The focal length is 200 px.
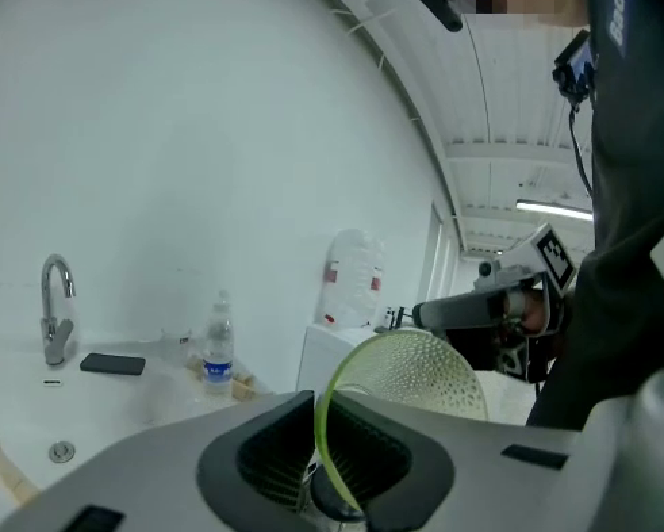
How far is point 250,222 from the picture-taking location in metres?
0.676

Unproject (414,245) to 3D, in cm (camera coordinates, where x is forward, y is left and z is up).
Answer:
(207.5, -85.6, 22.1)

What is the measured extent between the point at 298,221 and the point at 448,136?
2.316 m

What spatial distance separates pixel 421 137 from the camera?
2046mm

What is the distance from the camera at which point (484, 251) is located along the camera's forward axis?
4.458 meters

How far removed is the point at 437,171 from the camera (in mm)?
2645

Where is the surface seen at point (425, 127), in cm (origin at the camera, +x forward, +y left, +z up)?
(182.8, -94.6, 141.1)

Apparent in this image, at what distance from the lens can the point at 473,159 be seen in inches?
79.32

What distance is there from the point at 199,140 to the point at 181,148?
0.062 metres

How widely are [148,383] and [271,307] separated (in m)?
0.504

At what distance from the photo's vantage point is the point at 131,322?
0.393 meters

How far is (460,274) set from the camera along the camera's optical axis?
4766 millimetres

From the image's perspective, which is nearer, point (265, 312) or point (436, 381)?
point (436, 381)

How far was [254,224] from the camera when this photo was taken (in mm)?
688

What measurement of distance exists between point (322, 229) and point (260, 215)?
1.095ft

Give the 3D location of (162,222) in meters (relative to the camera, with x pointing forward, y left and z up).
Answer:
(0.457, 0.457, 0.133)

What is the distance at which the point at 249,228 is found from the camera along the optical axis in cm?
67.5

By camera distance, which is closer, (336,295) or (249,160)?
(249,160)

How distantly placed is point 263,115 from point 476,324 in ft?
2.860

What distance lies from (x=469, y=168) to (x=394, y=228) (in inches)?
76.20

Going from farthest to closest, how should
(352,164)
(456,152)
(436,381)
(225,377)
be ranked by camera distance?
1. (456,152)
2. (352,164)
3. (225,377)
4. (436,381)

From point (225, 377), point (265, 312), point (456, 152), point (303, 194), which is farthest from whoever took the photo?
point (456, 152)

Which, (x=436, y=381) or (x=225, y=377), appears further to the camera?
(x=225, y=377)
